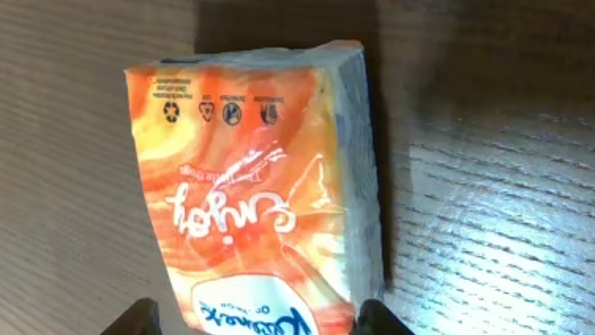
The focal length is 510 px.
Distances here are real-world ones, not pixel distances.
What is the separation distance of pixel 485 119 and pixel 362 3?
0.036 m

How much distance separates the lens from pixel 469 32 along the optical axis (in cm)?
10.6

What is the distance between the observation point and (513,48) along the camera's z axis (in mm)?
104

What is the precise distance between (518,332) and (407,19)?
79 mm

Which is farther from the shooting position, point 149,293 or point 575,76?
point 149,293

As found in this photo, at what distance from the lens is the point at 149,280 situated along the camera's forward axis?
183 mm

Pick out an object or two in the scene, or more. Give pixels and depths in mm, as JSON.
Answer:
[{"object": "tissue pack", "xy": [256, 209], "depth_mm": 109}]

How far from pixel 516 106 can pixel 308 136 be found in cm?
4.4

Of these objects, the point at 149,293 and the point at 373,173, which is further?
the point at 149,293

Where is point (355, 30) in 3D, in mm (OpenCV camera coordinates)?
(13, -31, 116)

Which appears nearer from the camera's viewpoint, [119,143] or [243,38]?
[243,38]

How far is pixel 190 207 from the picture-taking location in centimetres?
11.5

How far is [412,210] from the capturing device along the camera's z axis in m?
0.128

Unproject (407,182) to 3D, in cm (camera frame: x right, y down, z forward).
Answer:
(2.6, 0.3, 12.5)

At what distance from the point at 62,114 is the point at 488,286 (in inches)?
5.54

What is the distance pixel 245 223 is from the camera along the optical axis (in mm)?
112

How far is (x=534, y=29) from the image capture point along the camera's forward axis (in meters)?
0.101

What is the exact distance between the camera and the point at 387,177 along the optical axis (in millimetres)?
127
